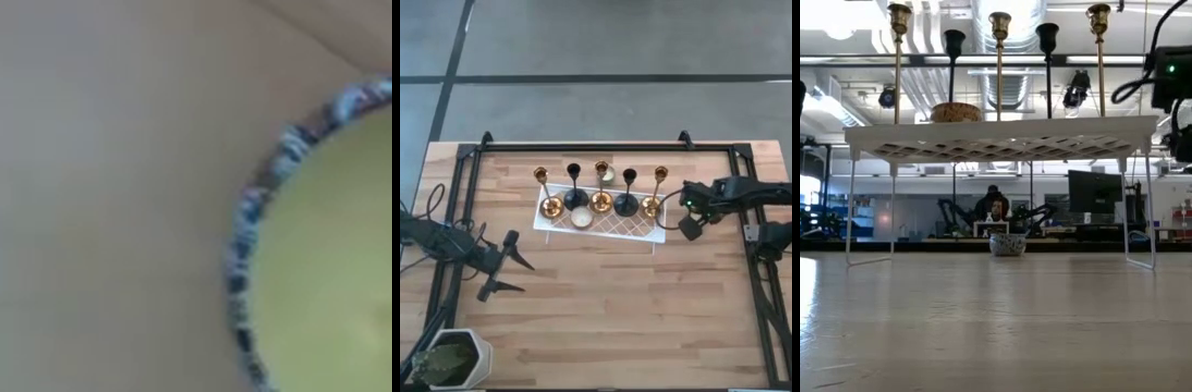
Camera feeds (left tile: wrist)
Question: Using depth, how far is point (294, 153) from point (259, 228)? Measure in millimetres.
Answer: It comes to 11 millimetres.

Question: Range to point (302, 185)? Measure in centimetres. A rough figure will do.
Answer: About 12 centimetres from the camera.

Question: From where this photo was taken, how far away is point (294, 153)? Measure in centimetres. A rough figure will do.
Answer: Roughly 12 centimetres from the viewpoint.

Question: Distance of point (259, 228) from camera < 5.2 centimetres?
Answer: no

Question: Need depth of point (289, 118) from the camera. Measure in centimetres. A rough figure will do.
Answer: It's about 15 centimetres away.

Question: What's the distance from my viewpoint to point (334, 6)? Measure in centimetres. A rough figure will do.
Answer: Depth: 15 centimetres.

